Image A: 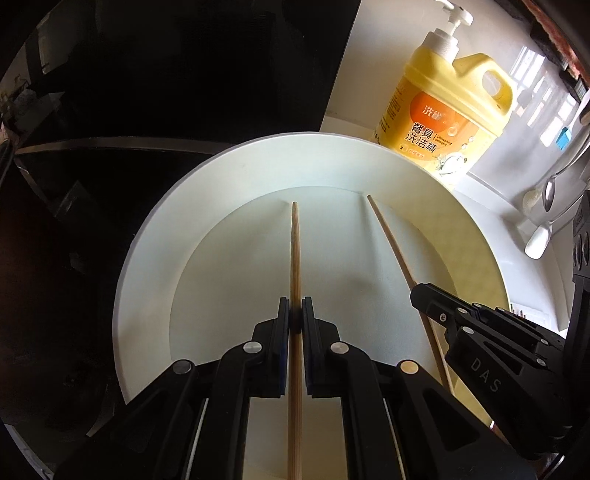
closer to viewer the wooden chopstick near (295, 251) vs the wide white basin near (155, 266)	the wide white basin
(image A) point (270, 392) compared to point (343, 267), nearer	point (270, 392)
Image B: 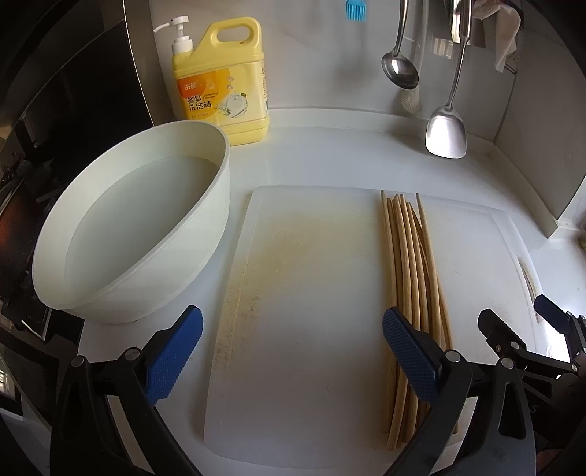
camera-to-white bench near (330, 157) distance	31 cm
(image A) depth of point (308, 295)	16 cm
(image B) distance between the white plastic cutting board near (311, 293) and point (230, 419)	12 cm
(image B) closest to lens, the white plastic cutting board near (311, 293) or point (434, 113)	the white plastic cutting board near (311, 293)
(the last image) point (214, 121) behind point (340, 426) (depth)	18 cm
